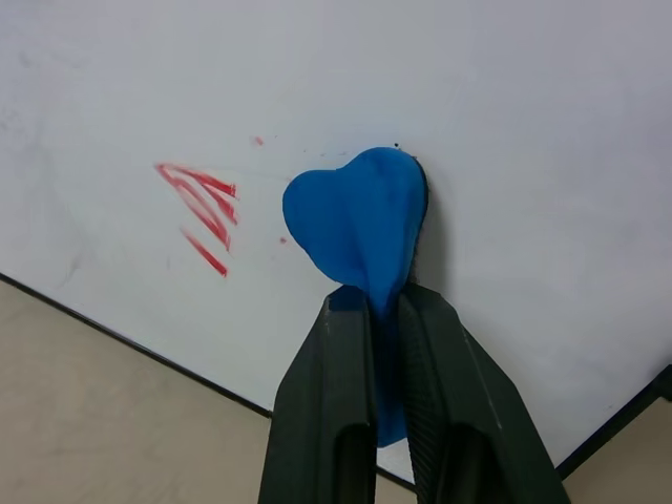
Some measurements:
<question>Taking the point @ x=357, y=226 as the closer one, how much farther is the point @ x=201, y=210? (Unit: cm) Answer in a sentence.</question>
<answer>The point @ x=201, y=210 is farther by 3.5 centimeters.</answer>
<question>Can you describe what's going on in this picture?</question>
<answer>A dark two-jawed gripper is pinching a bright blue, soft-looking object against a white surface. There are some red strokes and specks on the surface nearby. Beyond its dark edge, a plain beige area is visible.</answer>
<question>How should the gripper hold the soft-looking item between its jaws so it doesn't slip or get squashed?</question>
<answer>Keep a gentle, steady grip around its narrow middle, squeezing only as much as needed to stop it slipping.</answer>
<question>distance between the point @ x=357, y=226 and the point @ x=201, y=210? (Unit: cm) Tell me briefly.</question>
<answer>5.9 centimeters</answer>
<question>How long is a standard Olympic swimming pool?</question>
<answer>An Olympic swimming pool is 50 metres long.</answer>
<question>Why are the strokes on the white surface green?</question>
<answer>They're actually red.</answer>
